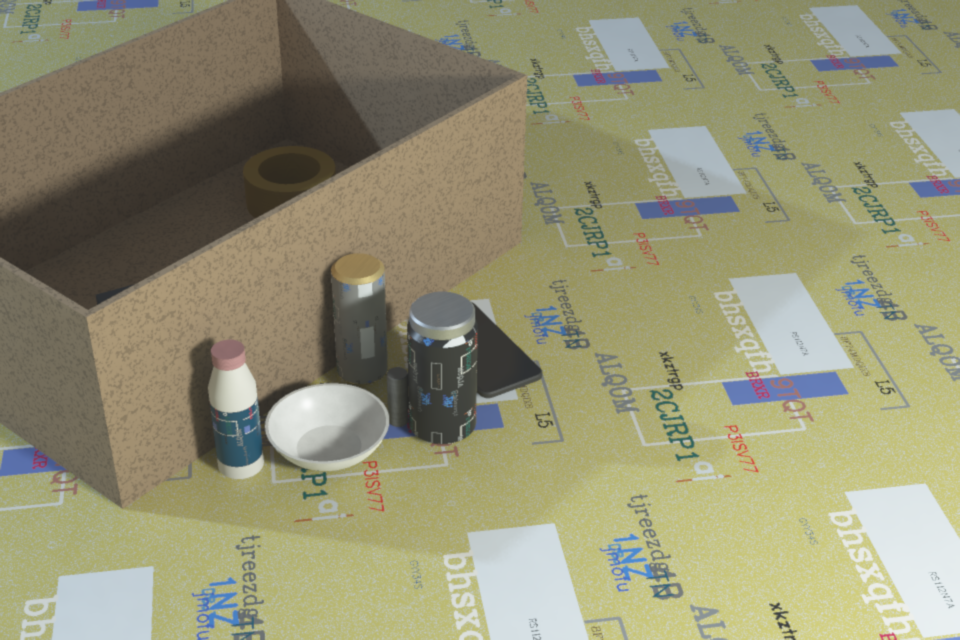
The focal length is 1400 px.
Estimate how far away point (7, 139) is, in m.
1.516
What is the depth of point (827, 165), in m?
1.834
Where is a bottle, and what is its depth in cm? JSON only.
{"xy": [234, 412], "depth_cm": 128.4}
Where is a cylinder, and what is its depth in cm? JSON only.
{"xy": [397, 396], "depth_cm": 137.3}
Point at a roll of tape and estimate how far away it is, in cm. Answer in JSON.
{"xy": [283, 172], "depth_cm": 175.2}
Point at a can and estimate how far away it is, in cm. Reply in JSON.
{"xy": [360, 318], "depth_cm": 139.5}
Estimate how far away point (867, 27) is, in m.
2.188
